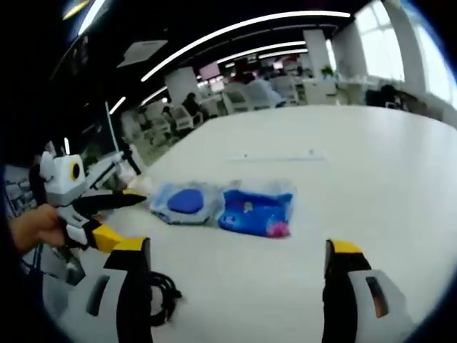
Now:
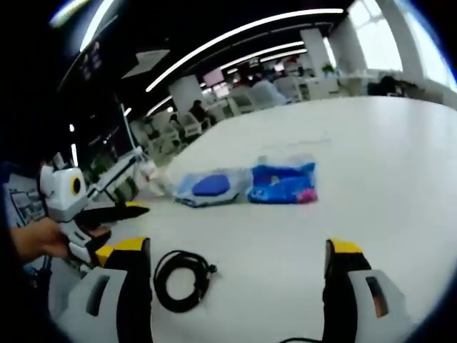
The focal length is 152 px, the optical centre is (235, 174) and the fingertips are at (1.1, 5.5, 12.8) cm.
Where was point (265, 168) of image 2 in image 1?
[238, 193]
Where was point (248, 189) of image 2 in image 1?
[219, 213]
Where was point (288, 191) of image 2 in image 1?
[260, 222]
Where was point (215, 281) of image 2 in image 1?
[181, 305]
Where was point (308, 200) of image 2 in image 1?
[280, 235]
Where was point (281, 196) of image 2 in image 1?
[252, 227]
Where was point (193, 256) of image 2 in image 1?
[162, 277]
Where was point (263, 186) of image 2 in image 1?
[235, 211]
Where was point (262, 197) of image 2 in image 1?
[232, 224]
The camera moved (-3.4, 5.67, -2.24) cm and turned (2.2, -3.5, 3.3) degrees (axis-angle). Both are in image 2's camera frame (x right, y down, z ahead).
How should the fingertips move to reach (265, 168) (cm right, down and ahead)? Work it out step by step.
Match in image 1: (238, 193)
Lens distortion: small
Without the rotation = (238, 193) rotated by (-2.2, 3.5, -3.3) degrees = (249, 199)
Parallax in y = 199 − 168 = 31 px
Pixels from centre = 199 − 174 = 25 px
Depth = (focal length × move down − pixels from centre × move ahead) / parallax = (152 × 5.67 − 25 × (-2.24)) / 31 = (861.84 − (-56)) / 31 = 917.84 / 31 = 29.6 cm
Right of the camera = (x − centre x) × depth / focal length = (265 − 235) × 29.6 / 152 = 5.8 cm
Down from the camera = (y − centre y) × depth / focal length = (168 − 174) × 29.6 / 152 = -1.2 cm
Offset = (right, down, depth) − fingertips = (5.8, -1.2, 29.6) − (1.1, 5.5, 12.8) = (4.7, -6.7, 16.8) cm
Between the fingers? no
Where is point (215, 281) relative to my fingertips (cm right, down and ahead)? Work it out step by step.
Match in image 1: (181, 305)
Lens distortion: too large to triangulate
Depth by eye ≈ 17.7 cm
Right of the camera ≈ -2.9 cm
Down from the camera ≈ 15.3 cm
Offset = (right, down, depth) − fingertips = (-2.9, 15.3, 17.7) − (1.1, 5.5, 12.8) = (-4.0, 9.8, 4.9) cm
Between the fingers? no
